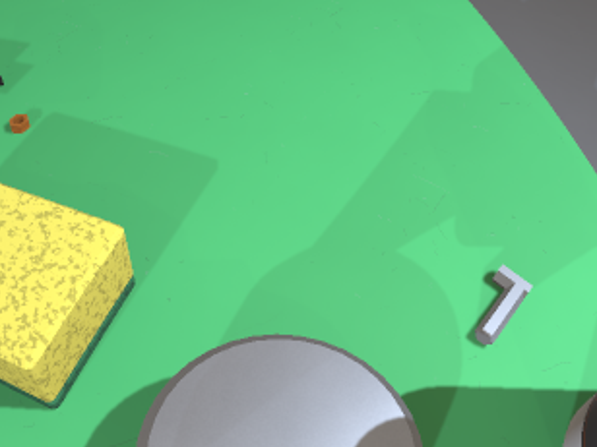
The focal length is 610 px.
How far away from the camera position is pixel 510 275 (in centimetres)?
24.4

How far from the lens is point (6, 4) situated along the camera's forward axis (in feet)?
1.199

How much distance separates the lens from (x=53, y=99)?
0.301 metres

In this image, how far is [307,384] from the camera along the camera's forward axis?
0.174 m

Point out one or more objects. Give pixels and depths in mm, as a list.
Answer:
- nut [20, 122]: 287 mm
- hex key [502, 304]: 234 mm

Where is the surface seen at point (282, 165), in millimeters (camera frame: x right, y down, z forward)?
(-7, -27, 281)

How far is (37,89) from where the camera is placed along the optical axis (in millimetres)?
306

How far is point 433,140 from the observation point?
304 mm

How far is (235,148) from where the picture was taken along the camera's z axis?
0.937 feet

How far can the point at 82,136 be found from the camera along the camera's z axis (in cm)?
28.4
